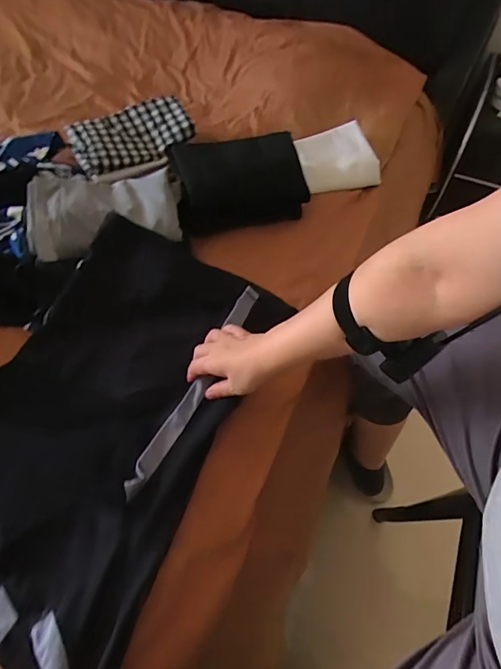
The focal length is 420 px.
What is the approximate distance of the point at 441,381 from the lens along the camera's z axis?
546mm

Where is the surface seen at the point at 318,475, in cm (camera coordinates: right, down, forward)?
(12.5, 25.8, 76.9)

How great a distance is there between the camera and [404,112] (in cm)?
119.2

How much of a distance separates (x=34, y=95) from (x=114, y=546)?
1158mm

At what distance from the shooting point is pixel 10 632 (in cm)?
41.9

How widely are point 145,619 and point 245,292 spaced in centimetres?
46.7

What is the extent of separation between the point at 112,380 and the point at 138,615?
11.73 inches

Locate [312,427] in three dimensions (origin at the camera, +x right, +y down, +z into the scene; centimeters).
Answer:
(11.1, 16.7, 75.3)

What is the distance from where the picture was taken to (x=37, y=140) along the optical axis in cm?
90.4

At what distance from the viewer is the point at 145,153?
900 millimetres

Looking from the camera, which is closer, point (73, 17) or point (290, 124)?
point (290, 124)

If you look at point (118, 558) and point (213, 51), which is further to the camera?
point (213, 51)

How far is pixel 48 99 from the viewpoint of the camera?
3.690ft

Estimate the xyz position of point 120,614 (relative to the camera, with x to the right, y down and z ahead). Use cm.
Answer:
(-13.7, 29.5, 44.2)

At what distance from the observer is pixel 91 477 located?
1.677 feet

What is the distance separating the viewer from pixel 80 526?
482mm

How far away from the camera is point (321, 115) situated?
42.55 inches

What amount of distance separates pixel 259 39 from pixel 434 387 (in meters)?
1.09

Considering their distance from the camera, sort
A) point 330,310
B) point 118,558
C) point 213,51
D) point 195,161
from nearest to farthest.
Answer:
point 330,310
point 118,558
point 195,161
point 213,51

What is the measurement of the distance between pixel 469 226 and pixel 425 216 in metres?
1.21

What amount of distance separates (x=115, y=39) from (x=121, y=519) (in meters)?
1.31

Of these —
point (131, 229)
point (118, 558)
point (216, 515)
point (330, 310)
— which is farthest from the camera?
point (131, 229)
